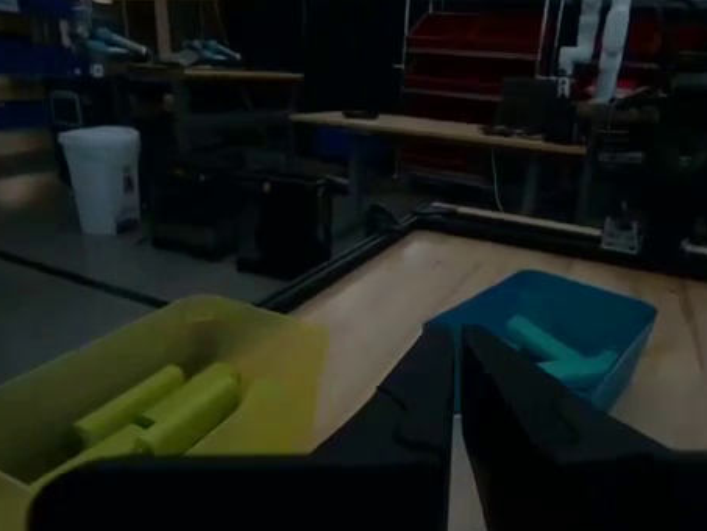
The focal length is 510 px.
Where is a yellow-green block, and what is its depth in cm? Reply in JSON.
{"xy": [117, 413], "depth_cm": 32.0}
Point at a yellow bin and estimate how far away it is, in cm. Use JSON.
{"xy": [3, 441], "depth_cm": 26.8}
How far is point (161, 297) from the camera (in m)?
2.410
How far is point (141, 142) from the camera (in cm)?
335.2
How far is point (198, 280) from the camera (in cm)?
263.0
